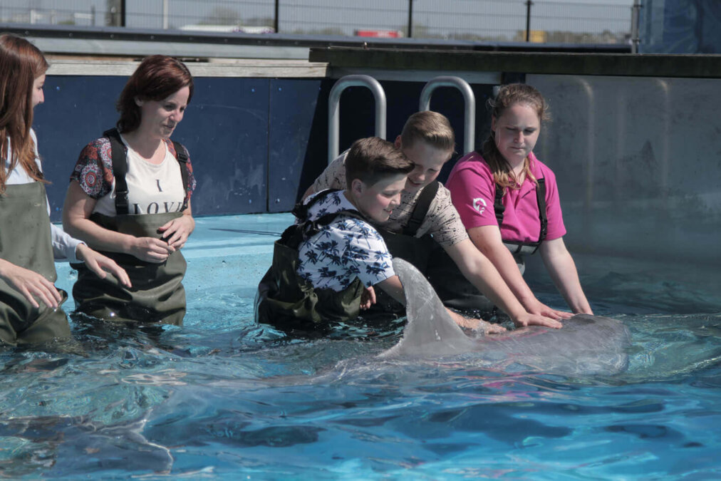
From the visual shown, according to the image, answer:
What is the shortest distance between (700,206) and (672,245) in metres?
0.51

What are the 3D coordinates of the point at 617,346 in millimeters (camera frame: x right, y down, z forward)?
(1359, 562, 9249)

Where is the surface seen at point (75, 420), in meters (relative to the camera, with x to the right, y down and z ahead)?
(-1.16, 0.73, 7.12)

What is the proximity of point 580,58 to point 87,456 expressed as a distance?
8507 mm

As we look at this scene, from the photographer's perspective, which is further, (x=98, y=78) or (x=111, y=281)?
(x=98, y=78)

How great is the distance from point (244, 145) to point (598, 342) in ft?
27.6

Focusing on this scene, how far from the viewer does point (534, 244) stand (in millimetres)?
10228

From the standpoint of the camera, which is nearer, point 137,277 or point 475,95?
point 137,277

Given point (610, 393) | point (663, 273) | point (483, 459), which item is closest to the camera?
point (483, 459)

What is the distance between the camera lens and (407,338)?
8.29 meters

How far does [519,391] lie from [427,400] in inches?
20.9

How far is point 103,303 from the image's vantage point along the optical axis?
8925 mm

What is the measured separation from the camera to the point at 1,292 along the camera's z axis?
761cm

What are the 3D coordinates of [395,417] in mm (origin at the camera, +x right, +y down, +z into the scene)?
(153, 769, 7602)

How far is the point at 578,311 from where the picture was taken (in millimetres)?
10537

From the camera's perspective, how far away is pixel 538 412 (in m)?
7.84

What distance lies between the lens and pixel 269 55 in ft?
113

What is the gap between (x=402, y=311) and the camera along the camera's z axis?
9.92 meters

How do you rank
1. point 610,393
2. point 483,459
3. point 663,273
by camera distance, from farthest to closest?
point 663,273 → point 610,393 → point 483,459

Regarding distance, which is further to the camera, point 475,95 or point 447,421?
point 475,95

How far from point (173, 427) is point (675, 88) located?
23.4 feet

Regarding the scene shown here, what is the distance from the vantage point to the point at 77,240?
8.15 meters

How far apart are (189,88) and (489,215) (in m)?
1.86
